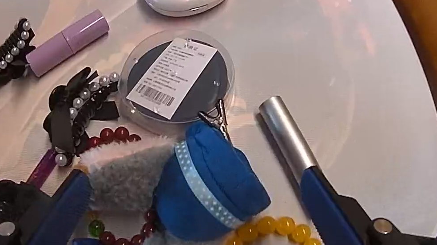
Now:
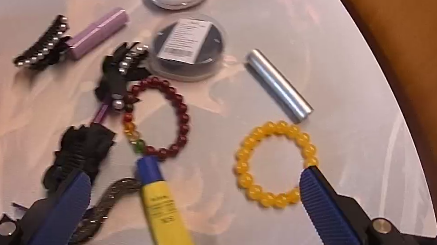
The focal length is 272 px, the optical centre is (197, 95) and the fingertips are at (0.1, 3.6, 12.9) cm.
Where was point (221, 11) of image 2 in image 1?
[240, 23]
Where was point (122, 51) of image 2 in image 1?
[79, 81]
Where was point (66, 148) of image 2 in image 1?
out of view
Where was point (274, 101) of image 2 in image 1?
[286, 179]
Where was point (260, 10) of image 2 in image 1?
[296, 27]
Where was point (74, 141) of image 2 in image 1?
[3, 199]
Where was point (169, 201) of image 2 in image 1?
out of view
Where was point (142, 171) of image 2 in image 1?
out of view
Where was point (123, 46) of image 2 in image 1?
[82, 74]
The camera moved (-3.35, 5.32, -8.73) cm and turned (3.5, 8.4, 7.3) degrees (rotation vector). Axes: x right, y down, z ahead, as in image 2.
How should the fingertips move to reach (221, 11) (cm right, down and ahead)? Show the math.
Same point in image 1: (240, 23)
Lens distortion: small
Without the rotation = (240, 23) rotated by (-3.5, -8.4, -7.3) degrees = (191, 39)
Shift in x = 191 - 221 = -30 px
Pixels from centre = 191 - 197 = -6 px
Depth = (focal length * move right - pixels from centre * move ahead) / shift = (272 * (-3.35) - (-6) * (-8.73)) / (-30) = (-911.2 - 52.38) / (-30) = -963.58 / (-30) = 32.1 cm
Right of the camera ~ 2.9 cm
Down from the camera ~ -10.3 cm
Offset = (right, down, depth) - fingertips = (2.9, -10.3, 32.1) - (0.1, 3.6, 12.9) = (2.8, -13.9, 19.2) cm
Between the fingers? no
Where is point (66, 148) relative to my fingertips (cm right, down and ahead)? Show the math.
Same point in image 1: out of view, so can't triangulate
Estimated depth ~ 19.1 cm
Right of the camera ~ -10.2 cm
Down from the camera ~ 4.1 cm
Offset = (right, down, depth) - fingertips = (-10.2, 4.1, 19.1) - (0.1, 3.6, 12.9) = (-10.3, 0.5, 6.2) cm
Between the fingers? no
